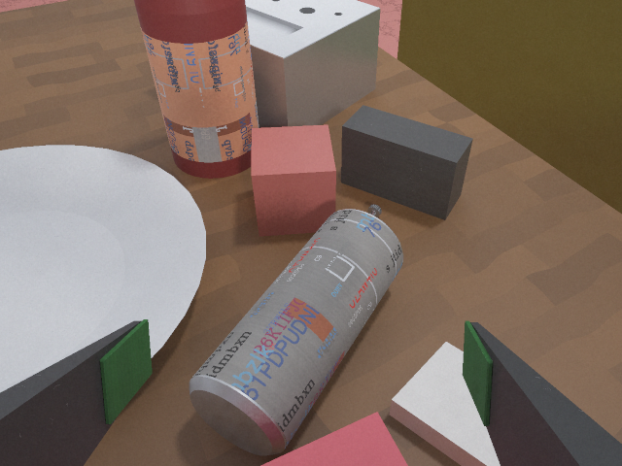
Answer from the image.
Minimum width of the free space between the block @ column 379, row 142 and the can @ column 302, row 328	70 millimetres
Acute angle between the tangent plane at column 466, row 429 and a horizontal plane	15 deg
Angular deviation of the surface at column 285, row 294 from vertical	74 deg
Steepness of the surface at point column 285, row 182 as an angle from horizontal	90 deg
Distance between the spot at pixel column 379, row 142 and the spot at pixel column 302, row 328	163 millimetres
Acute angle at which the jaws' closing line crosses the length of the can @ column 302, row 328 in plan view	62 deg
